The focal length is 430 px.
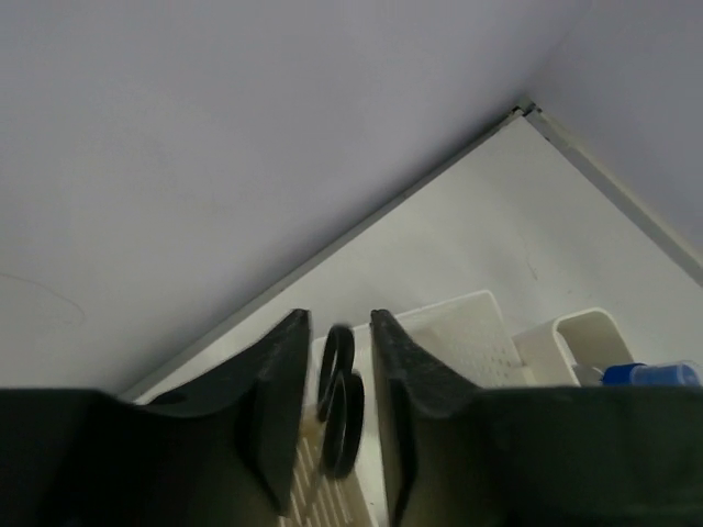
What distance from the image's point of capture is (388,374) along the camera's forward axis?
8.6 centimetres

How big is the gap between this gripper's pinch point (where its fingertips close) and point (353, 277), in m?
0.22

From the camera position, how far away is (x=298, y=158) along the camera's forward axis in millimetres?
233

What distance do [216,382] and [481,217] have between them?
0.37 meters

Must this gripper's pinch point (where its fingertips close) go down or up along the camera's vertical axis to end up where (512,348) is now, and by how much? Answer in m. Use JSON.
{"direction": "down", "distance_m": 0.031}

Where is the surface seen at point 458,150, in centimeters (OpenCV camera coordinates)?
(11.0, -12.6, 45.6)

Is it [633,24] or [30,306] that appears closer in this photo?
[30,306]

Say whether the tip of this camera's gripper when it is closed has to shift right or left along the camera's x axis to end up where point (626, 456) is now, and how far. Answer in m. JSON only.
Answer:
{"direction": "right", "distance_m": 0.026}

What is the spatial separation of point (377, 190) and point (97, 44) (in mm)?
279

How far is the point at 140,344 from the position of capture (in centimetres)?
28.3

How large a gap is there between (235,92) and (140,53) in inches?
1.68

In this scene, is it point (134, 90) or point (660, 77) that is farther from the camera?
point (660, 77)

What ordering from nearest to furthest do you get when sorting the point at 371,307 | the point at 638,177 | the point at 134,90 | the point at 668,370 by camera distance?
1. the point at 134,90
2. the point at 668,370
3. the point at 371,307
4. the point at 638,177

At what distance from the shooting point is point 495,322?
26.9 cm

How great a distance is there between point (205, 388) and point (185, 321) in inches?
9.50

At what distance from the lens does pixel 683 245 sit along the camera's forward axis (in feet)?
1.48

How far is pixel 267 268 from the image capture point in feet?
1.10

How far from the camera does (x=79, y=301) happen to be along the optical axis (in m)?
0.20

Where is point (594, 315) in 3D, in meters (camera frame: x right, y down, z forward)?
(0.136, 0.026, 0.241)

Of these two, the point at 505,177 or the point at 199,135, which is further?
the point at 505,177

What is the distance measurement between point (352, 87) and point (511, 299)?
252 mm

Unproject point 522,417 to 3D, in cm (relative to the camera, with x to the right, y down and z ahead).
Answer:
(1.3, 1.1, 3.3)

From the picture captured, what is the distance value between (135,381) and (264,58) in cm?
27.3

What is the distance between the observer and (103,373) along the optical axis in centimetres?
28.0

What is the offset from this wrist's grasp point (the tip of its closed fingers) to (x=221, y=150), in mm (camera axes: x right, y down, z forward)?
(-51, -66, 32)

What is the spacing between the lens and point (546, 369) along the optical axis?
23.6 centimetres

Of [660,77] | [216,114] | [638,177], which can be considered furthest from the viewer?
[638,177]
